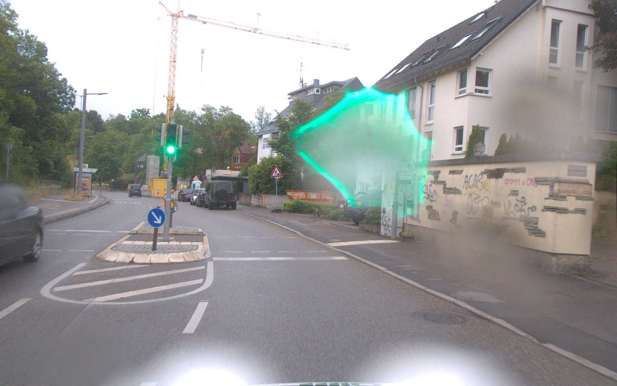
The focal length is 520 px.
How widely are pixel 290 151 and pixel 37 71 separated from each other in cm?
2805

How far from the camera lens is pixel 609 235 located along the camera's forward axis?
19583 millimetres

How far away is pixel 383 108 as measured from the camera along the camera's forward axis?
35881mm

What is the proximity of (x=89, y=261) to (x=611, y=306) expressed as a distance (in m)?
9.42

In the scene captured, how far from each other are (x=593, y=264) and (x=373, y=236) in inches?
318

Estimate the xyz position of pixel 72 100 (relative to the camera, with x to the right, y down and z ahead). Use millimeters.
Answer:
(-30864, -10819, 66309)

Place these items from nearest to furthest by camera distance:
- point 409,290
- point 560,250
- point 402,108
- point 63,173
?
point 409,290 < point 560,250 < point 402,108 < point 63,173

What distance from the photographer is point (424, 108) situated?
30161 millimetres

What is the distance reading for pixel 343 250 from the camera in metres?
13.5

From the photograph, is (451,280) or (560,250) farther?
(560,250)

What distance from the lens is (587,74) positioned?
89.3ft

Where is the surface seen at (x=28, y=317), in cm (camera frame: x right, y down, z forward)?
(-339, 144, 616)

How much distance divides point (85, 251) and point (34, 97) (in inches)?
2193

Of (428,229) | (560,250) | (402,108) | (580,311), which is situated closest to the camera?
(580,311)

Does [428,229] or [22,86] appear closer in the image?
[428,229]

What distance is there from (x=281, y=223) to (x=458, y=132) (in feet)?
34.2

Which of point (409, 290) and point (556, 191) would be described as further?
point (556, 191)

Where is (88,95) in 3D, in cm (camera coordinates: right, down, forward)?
(-1919, -764, 4421)

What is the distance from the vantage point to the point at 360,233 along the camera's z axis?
18974mm

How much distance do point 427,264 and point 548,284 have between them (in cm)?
264

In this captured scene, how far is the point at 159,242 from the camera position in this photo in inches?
565

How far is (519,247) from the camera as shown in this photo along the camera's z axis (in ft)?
35.2

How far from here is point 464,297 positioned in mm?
7590
